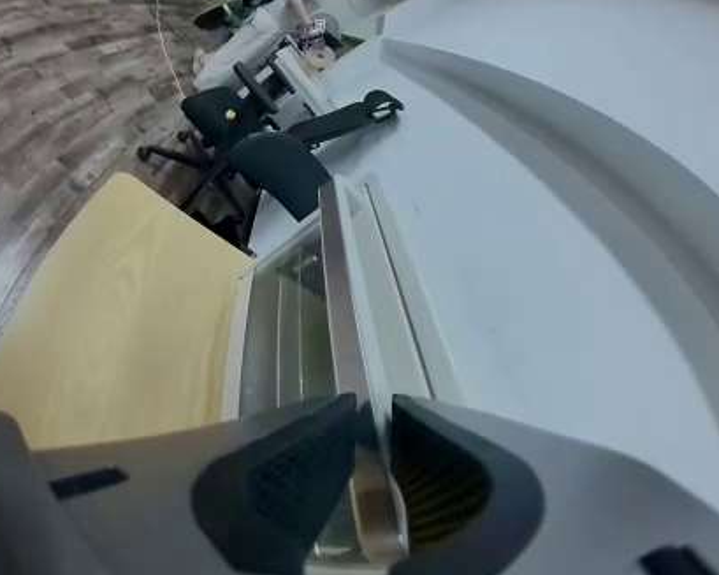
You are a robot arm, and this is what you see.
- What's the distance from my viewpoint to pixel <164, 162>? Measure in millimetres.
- 1164 mm
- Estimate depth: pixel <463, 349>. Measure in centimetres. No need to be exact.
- 55 cm
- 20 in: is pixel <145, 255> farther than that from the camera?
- no
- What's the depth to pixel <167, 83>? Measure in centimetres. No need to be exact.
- 136 cm
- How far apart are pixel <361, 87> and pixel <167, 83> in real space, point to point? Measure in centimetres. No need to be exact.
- 146 cm
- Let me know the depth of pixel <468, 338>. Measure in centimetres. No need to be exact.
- 56 cm
